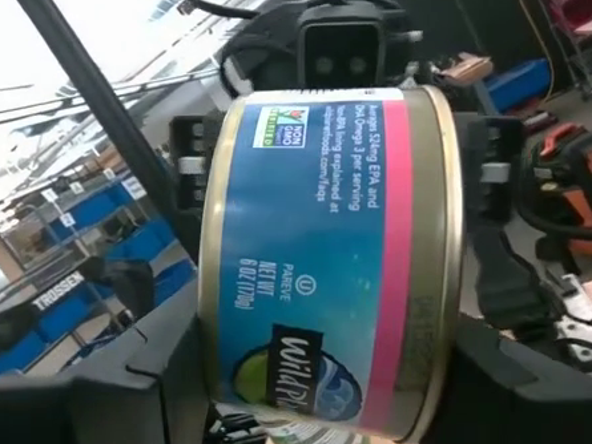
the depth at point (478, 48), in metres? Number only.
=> 3.85
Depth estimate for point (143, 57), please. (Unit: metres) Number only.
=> 4.36
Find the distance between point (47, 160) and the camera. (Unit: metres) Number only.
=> 3.43
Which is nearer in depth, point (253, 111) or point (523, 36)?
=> point (253, 111)
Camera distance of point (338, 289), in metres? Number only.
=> 0.08
